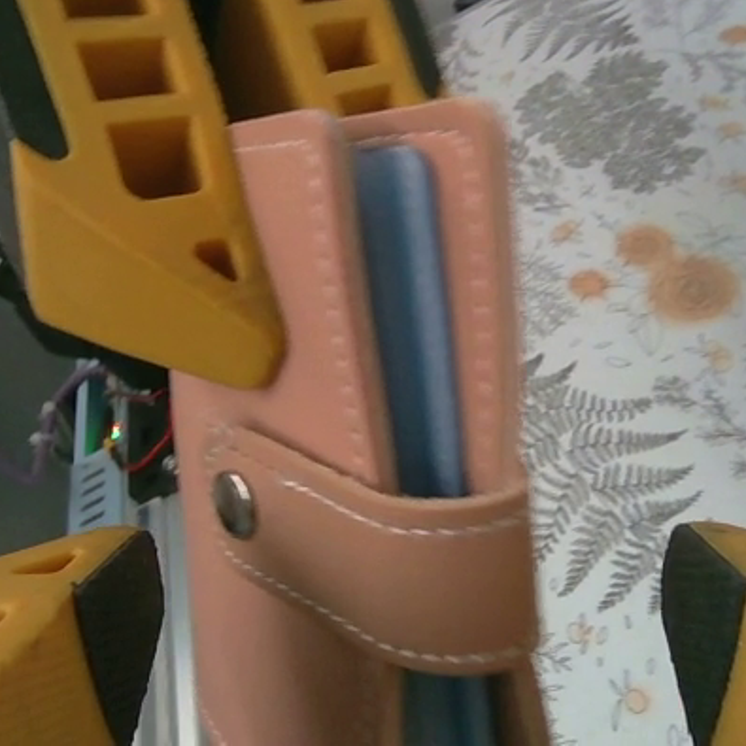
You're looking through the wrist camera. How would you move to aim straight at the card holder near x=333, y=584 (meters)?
0.010 metres left and 0.001 metres down
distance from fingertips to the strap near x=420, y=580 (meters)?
0.011 metres
